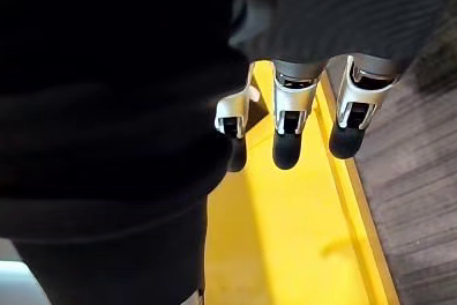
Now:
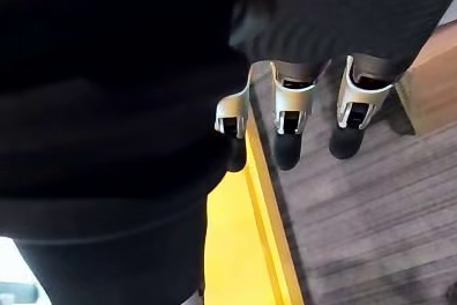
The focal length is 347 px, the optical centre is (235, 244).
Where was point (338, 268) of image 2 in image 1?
[424, 245]
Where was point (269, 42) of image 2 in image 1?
on the gripper
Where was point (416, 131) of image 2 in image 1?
out of view
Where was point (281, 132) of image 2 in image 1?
on the gripper
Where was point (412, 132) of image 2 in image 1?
out of view
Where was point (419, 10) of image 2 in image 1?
on the gripper
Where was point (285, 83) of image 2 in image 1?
on the gripper
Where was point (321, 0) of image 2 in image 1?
on the gripper
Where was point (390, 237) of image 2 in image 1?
out of view
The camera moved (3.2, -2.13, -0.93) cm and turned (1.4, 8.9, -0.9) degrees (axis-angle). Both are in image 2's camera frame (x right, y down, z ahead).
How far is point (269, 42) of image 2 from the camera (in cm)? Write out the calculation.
In image 1: it moves with the camera, so can't triangulate
Estimated depth ≈ 6.9 cm
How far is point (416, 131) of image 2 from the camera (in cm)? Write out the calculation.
In image 1: out of view, so can't triangulate
Estimated depth ≈ 55.3 cm
